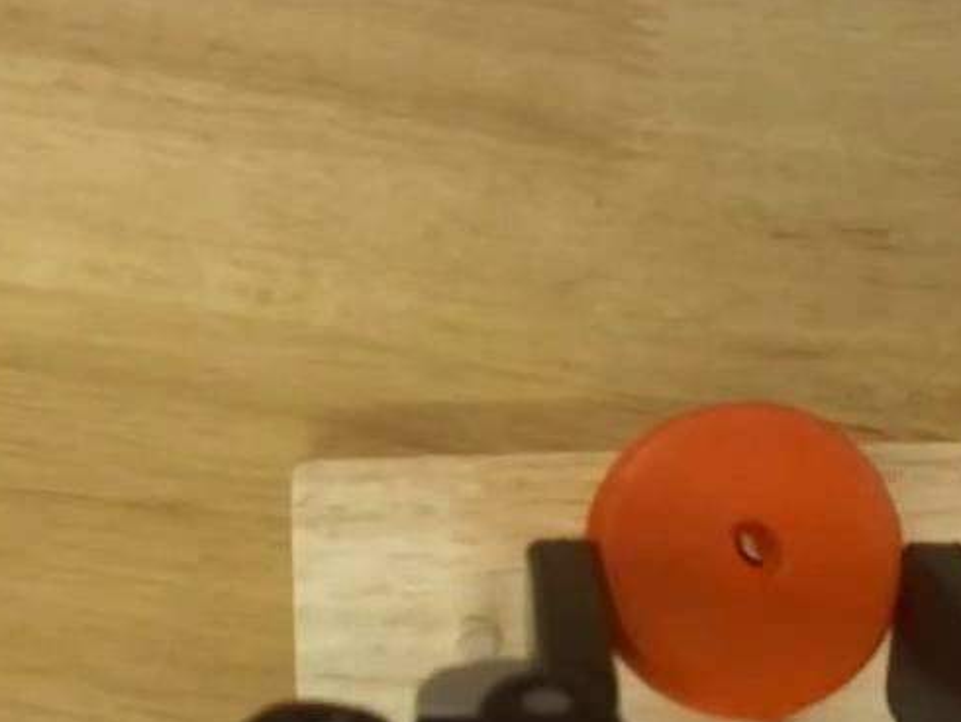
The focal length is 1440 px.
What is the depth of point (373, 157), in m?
0.224
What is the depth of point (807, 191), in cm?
22.3
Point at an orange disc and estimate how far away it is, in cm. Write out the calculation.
Location: (746, 518)
Edges: (714, 406), (790, 715)
Size in pixels = √((790 − 714)² + (715 − 406)²) = 318 px
Actual size ≈ 3.7 cm
Distance = focal length × actual size / size in pixels = 1440 × 3.7 / 318 = 16.8 cm
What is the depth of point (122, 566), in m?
0.223
